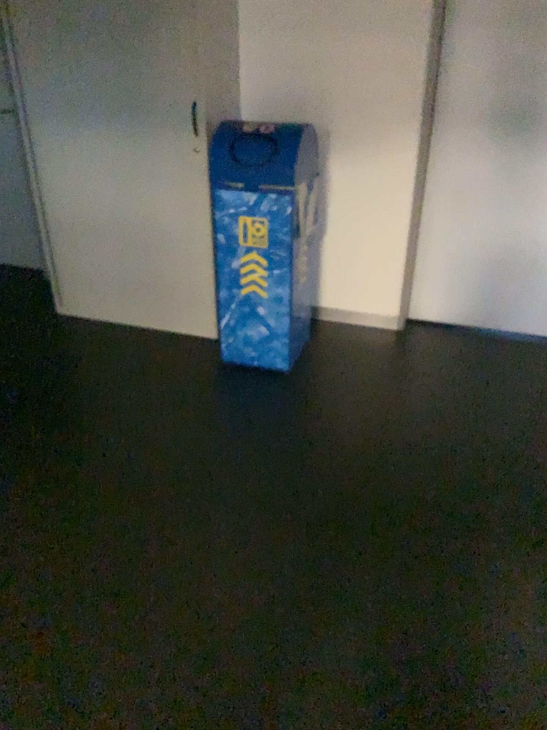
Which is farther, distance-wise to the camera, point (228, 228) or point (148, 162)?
point (148, 162)

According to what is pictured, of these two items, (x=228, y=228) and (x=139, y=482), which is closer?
(x=139, y=482)

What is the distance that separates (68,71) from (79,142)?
1.03 feet

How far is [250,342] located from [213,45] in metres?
1.30

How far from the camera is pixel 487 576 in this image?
185 cm

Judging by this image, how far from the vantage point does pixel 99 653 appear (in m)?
1.62

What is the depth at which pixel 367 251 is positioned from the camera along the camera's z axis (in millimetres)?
3221

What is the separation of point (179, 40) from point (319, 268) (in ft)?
4.33

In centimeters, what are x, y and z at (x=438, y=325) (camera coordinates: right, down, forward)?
(92, -18, 341)

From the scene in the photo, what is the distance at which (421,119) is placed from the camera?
2861mm

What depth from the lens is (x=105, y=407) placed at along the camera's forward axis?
266cm

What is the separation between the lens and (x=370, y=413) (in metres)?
2.63

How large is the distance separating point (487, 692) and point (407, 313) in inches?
87.2

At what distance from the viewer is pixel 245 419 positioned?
102 inches

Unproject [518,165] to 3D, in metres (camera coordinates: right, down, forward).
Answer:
(1.17, -0.91, 2.92)

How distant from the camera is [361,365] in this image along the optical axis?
300cm

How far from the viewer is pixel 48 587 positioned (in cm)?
181

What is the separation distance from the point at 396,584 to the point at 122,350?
1.85 meters

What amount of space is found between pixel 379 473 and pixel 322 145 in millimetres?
1664

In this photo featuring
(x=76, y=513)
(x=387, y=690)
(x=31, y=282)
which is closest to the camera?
(x=387, y=690)

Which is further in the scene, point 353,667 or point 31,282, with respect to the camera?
point 31,282

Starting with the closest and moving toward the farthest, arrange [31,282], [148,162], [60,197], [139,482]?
[139,482]
[148,162]
[60,197]
[31,282]

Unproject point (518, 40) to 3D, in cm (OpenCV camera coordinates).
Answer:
(108, -139, 269)
